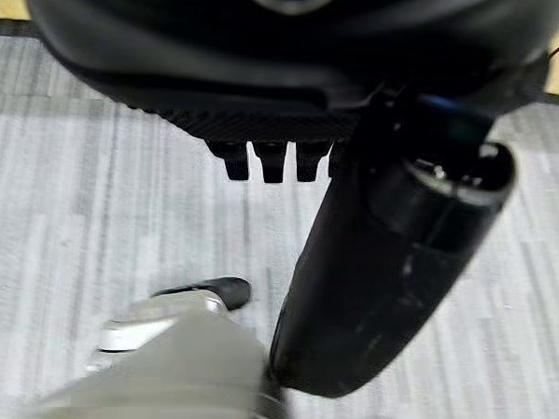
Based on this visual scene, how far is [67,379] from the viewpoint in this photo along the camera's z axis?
513 millimetres

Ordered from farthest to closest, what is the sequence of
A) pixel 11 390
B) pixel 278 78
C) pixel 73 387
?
pixel 11 390, pixel 73 387, pixel 278 78

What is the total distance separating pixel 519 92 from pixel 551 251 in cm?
103.7

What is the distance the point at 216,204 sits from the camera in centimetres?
64.9

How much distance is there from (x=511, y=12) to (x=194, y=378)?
0.450 feet

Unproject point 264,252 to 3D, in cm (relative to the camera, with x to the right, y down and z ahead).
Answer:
(-3.2, 9.7, 62.8)

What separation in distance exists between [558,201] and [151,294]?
1173mm

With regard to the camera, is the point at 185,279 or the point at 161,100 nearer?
the point at 161,100

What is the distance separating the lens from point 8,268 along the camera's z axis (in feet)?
1.819

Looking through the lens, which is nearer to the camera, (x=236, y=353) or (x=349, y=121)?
(x=349, y=121)

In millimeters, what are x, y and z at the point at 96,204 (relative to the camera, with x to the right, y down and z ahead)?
(-379, -8, 612)

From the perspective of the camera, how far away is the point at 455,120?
0.050 metres

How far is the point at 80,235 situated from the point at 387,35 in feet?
2.257

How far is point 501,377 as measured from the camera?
637mm

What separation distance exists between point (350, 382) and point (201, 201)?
603 millimetres

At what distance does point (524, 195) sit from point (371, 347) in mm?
1041

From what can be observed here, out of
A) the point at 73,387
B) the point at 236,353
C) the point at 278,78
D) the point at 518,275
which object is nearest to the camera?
the point at 278,78

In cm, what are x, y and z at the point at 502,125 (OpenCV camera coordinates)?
(71.9, -27.0, 89.1)

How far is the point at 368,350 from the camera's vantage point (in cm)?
6.9

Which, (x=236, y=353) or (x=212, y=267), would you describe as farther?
(x=212, y=267)

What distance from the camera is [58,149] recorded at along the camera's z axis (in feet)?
2.081

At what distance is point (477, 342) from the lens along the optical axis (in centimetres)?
65.5

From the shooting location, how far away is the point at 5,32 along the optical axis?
0.681 m
